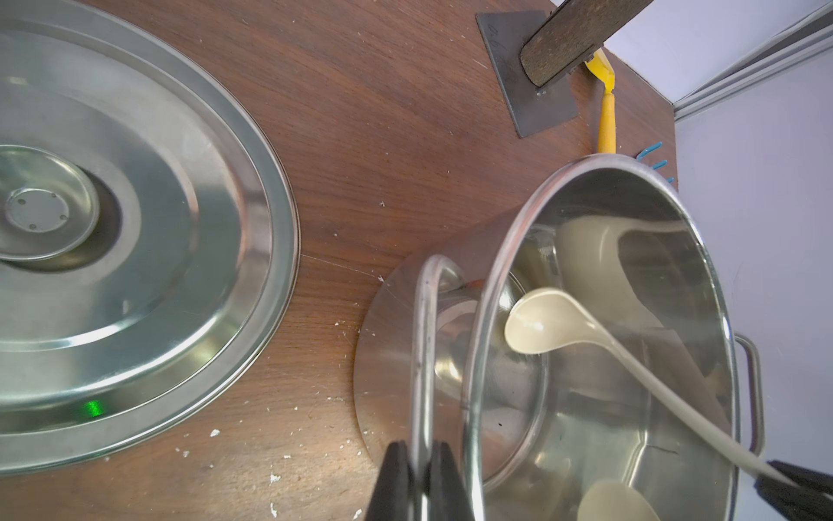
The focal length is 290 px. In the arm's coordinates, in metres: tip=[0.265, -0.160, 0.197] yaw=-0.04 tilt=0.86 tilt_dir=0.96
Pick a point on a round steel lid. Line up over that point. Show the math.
Round steel lid: at (137, 321)
Where the gripper would land: (304, 380)
Error right in the picture ≈ -0.107 m
Error up in the picture ≈ 0.042 m
Picture right, in the arm's axes = (cos(yaw), sin(yaw)) = (cos(-0.04), sin(-0.04)) = (0.999, -0.040)
Picture up, in the arm's axes = (-sin(yaw), cos(yaw)) = (0.040, 0.999)
Move = error right × picture right + error up × picture up = -0.107 × (0.999, -0.040) + 0.042 × (0.040, 0.999) = (-0.105, 0.046) m
Target = tip + move = (0.265, -0.160) + (-0.105, 0.046) = (0.160, -0.114) m
Distance to move = √((-0.105)² + 0.046²) = 0.115 m
Lined up before moving (within 0.02 m)? 0.115 ≥ 0.02, so no
